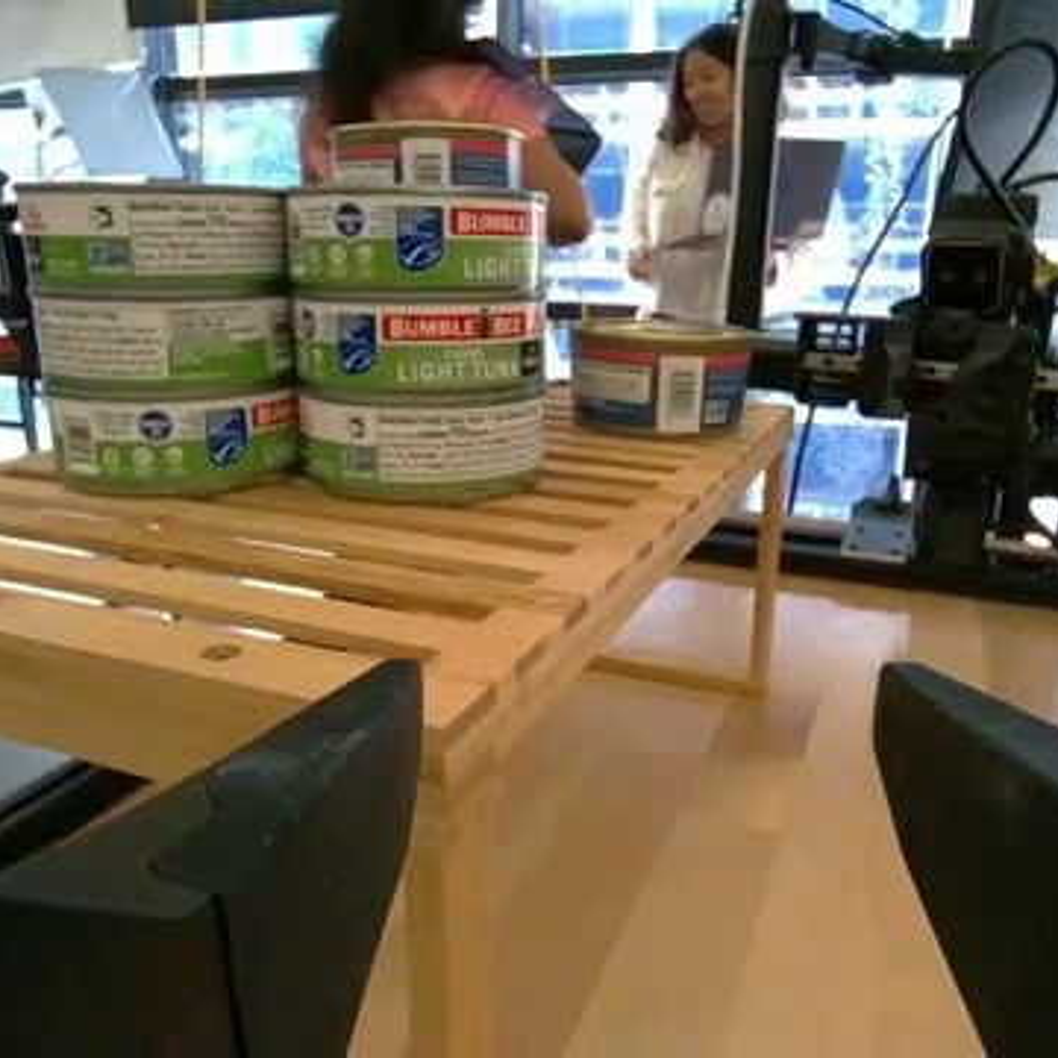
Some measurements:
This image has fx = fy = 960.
Figure out the length of the green-label tuna tin at pixel (404, 239).
[A] 5cm [B] 8cm
[B]
The green-label tuna tin at pixel (404, 239) width?
[A] 3cm [B] 11cm [C] 6cm
[A]
